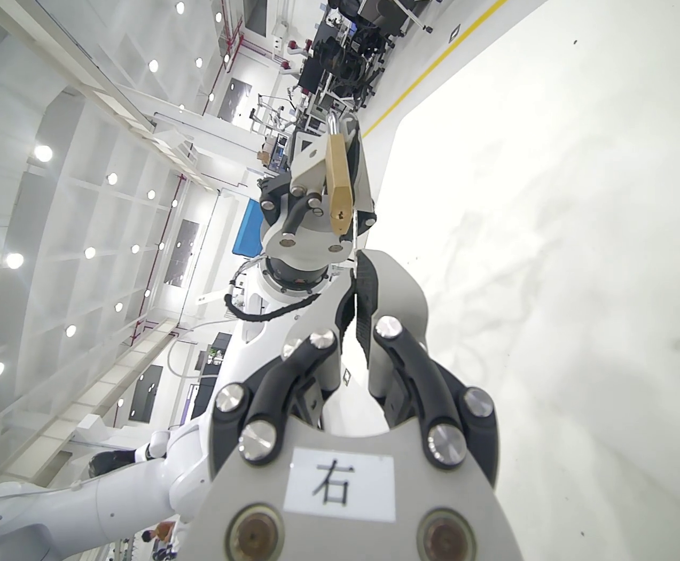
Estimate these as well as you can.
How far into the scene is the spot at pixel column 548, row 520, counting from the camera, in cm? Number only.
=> 17.5
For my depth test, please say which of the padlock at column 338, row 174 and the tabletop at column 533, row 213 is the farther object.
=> tabletop
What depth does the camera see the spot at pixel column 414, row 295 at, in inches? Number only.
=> 3.8
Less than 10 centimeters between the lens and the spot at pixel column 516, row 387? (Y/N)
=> N
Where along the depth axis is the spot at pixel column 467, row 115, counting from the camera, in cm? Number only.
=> 36.0
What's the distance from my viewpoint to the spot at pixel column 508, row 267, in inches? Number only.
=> 10.1
